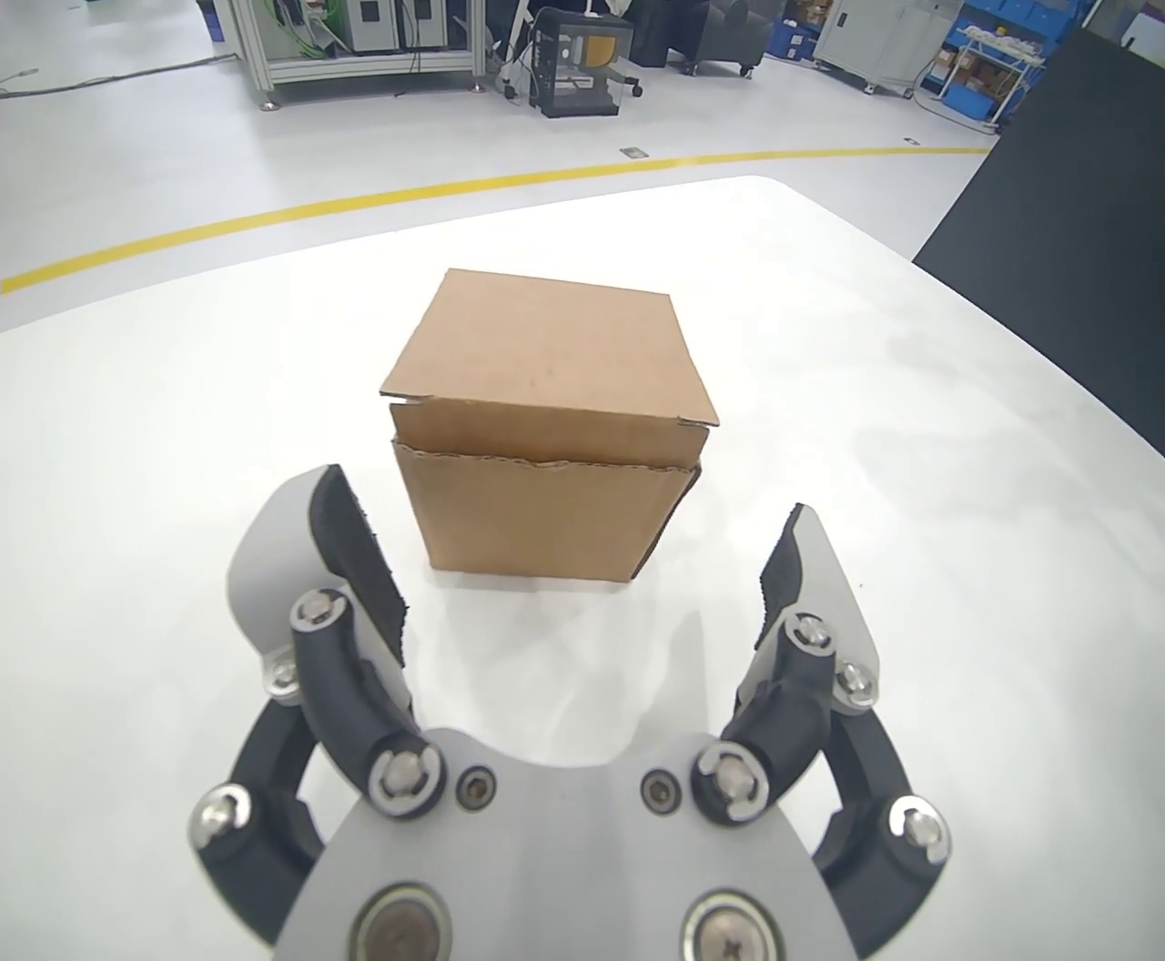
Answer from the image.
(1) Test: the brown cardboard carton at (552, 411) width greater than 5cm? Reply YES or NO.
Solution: YES
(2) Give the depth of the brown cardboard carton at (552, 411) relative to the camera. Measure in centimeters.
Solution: around 10.8cm
